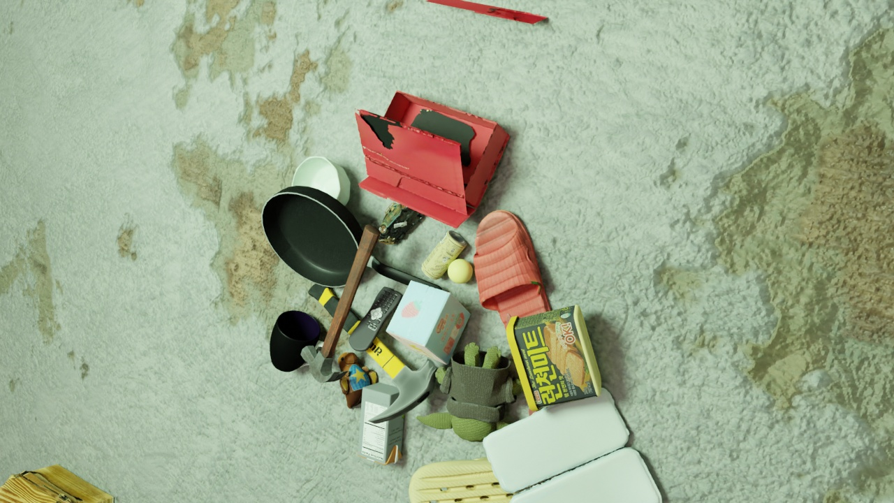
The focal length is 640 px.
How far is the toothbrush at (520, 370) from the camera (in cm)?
96.9
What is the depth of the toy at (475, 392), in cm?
99.8
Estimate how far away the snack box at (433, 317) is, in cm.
101.7
